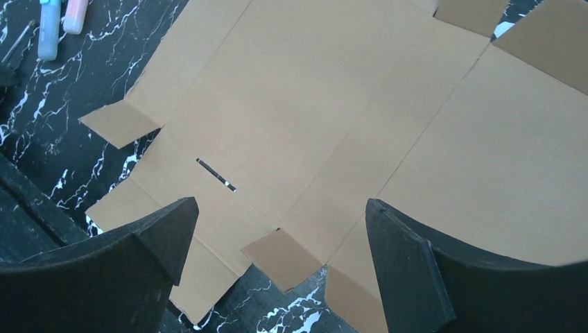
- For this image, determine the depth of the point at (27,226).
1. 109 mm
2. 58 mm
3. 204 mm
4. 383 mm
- 4
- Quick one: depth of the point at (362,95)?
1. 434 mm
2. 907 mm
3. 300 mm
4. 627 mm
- 3
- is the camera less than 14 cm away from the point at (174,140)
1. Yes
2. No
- 2
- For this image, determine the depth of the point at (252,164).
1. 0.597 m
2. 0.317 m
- 2
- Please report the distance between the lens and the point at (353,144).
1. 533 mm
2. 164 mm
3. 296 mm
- 3
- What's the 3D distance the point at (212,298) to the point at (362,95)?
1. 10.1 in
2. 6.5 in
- 1
